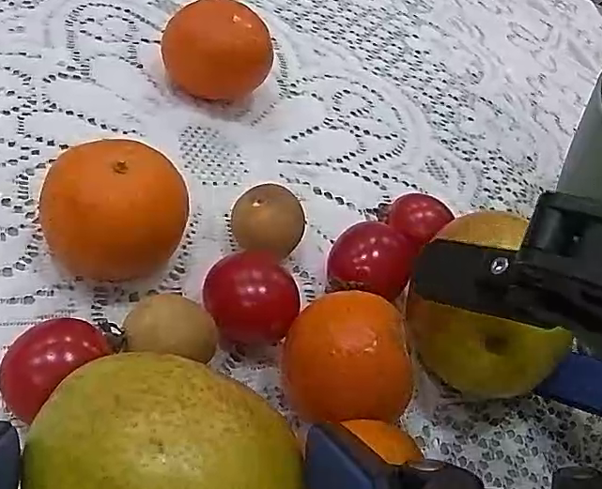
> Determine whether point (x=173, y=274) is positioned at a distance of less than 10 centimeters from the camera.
Nope.
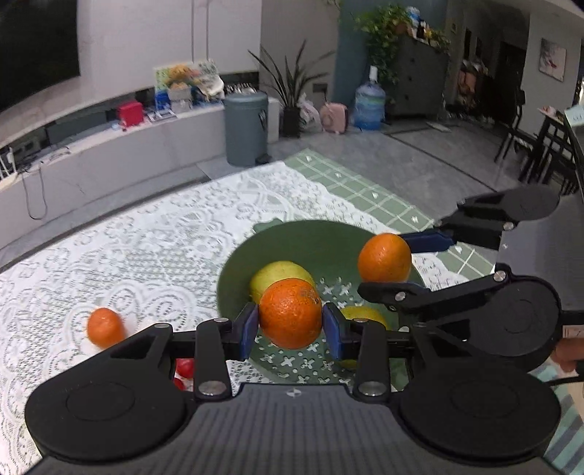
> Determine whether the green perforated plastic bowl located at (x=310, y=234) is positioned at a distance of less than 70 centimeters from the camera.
Yep.
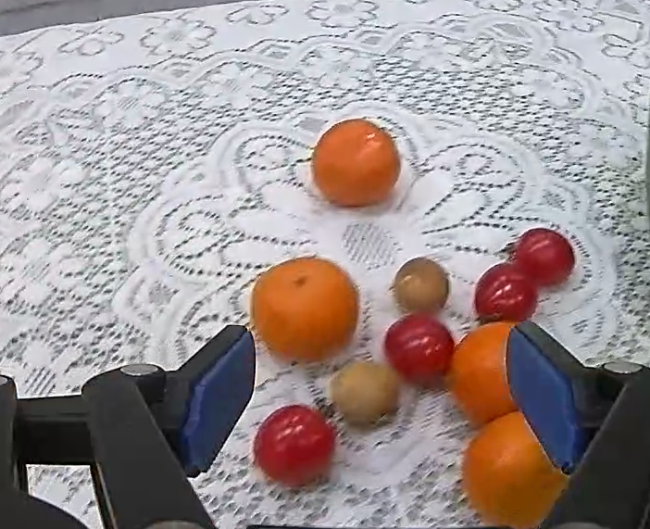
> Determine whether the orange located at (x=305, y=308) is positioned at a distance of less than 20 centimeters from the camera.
Nope.
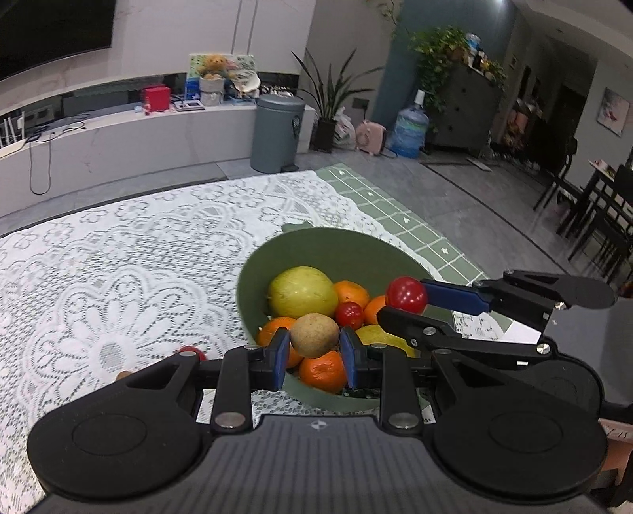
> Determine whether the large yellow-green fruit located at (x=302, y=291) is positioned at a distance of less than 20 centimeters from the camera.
Nope.
